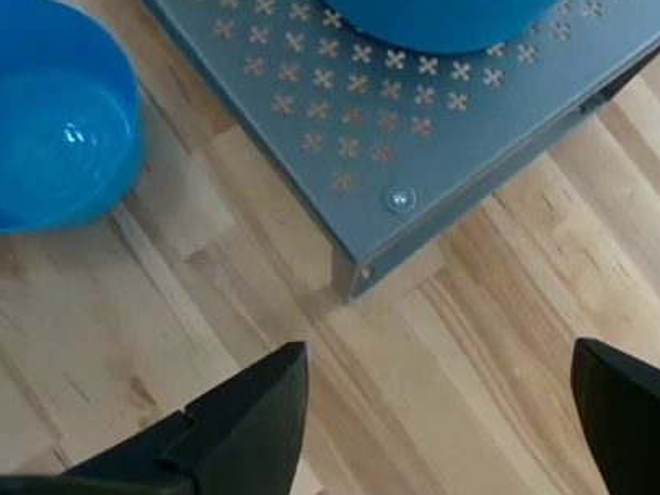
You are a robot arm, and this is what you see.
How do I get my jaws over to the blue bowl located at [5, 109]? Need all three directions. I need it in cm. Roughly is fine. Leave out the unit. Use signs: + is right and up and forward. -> -22, 4, 21
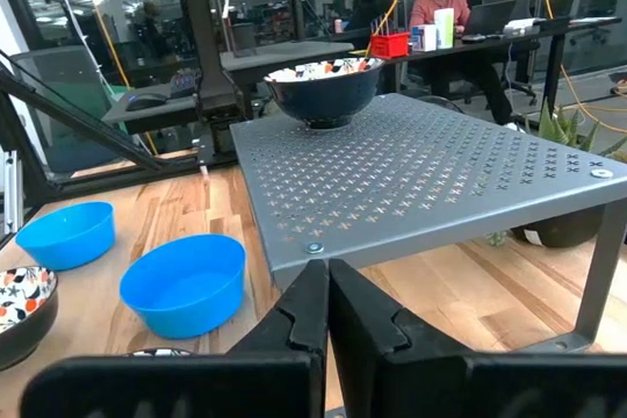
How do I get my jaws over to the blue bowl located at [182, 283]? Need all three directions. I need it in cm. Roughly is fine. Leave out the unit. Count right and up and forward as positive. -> -13, -16, 26
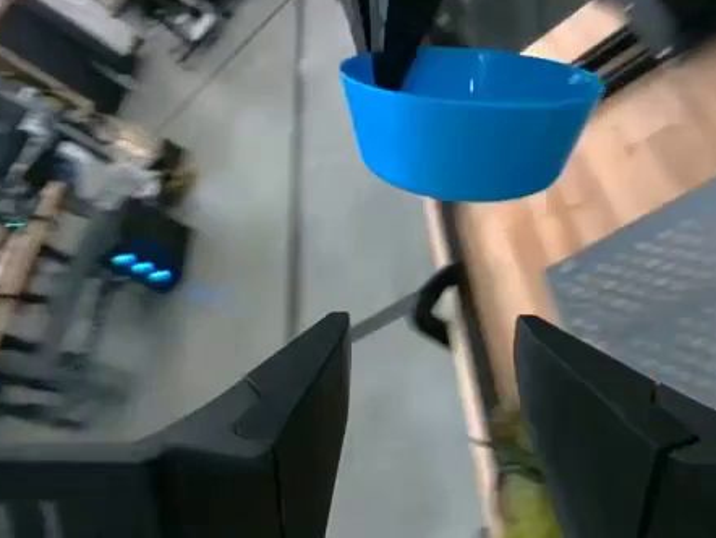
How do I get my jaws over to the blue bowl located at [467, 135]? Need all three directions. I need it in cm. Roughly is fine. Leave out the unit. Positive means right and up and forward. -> 2, 3, 11
